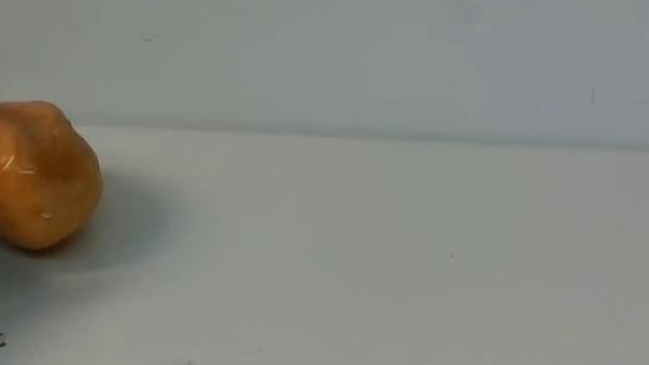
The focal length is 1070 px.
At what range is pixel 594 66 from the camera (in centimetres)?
56.3

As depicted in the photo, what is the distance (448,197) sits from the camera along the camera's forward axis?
0.53 meters

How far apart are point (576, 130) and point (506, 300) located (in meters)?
0.16

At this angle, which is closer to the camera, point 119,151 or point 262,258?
point 262,258

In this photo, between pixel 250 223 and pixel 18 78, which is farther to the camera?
pixel 18 78

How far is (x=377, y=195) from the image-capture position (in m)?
0.53

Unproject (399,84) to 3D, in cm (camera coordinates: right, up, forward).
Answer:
(4.0, 5.3, 57.8)

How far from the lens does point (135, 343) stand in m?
0.42

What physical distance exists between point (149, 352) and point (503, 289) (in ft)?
0.50

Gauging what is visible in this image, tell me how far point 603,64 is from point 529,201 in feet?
0.29

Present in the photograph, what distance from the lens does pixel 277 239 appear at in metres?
0.49

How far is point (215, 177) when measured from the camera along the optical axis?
0.55m

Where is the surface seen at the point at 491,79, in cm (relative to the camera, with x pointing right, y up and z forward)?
(8.8, 5.4, 57.2)

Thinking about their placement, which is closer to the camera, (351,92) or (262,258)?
(262,258)

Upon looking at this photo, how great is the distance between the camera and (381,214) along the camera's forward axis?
0.52m

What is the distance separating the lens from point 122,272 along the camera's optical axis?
1.529 feet

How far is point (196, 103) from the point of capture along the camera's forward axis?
594 mm

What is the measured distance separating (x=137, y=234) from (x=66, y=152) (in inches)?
2.27

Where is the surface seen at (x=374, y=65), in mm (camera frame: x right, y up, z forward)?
(27, 62, 574)

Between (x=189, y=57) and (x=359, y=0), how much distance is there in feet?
0.32

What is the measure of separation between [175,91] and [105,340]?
20.4cm
